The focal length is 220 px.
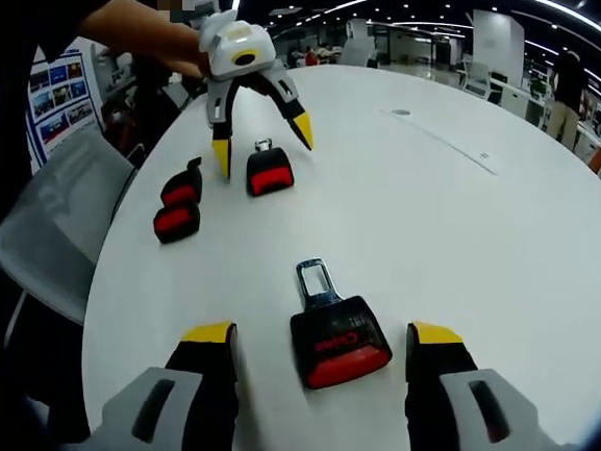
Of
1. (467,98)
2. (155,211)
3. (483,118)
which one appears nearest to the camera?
(155,211)

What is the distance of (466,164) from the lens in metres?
0.246

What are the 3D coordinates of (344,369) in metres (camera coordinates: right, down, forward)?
(0.021, 0.073, 0.093)

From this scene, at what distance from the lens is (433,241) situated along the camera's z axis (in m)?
0.165

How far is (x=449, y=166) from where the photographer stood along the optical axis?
9.64 inches

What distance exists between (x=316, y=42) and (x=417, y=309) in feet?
20.325

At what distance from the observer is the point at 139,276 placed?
0.610ft

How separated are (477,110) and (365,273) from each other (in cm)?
65.8

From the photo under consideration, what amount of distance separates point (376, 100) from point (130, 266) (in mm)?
598

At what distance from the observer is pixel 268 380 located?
4.32 inches

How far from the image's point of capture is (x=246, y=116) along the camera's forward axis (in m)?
0.541

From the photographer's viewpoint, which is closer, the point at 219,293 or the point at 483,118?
the point at 219,293

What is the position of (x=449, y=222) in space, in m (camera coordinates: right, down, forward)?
(0.142, -0.004, 0.176)

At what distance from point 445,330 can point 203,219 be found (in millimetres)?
243

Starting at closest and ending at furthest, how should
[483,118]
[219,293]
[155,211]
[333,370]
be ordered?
1. [333,370]
2. [219,293]
3. [155,211]
4. [483,118]

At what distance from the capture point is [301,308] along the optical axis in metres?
0.144

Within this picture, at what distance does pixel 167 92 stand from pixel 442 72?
5586mm

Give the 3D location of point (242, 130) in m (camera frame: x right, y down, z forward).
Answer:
(-0.130, -0.208, 0.443)

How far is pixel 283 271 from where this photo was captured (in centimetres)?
16.9

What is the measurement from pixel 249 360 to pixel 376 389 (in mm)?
81

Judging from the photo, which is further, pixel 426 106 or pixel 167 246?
pixel 426 106

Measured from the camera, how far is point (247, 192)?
0.847 feet
